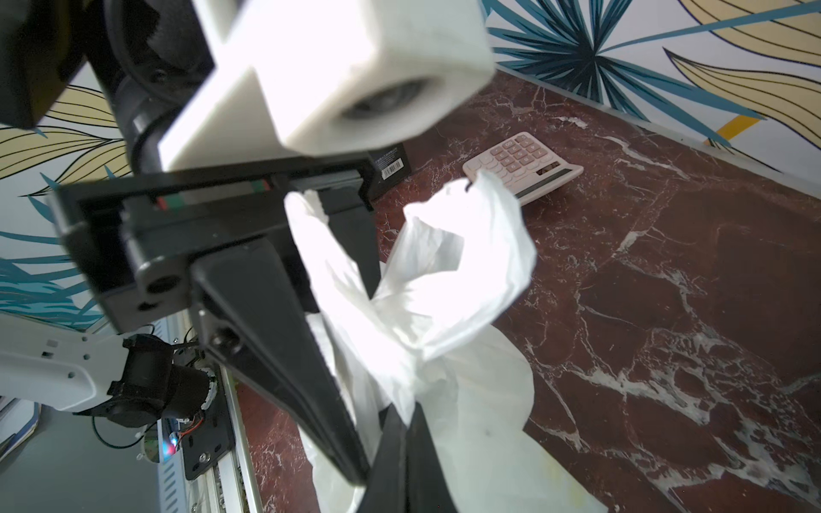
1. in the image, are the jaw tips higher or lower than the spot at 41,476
In the image, the jaw tips appear higher than the spot at 41,476.
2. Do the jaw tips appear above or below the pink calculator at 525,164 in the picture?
The jaw tips appear below the pink calculator at 525,164 in the picture.
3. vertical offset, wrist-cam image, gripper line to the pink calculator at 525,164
Measured in the wrist cam image, the pink calculator at 525,164's vertical distance from the end effector's aim line is 0.4 centimeters up.
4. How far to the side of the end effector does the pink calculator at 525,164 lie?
The lateral move that lines the hand up with the pink calculator at 525,164 is 18.0 centimeters to the right.
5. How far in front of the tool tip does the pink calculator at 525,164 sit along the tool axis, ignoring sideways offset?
The forward distance from the fingertips along the gripper's axis to the pink calculator at 525,164 is 38.5 centimeters.
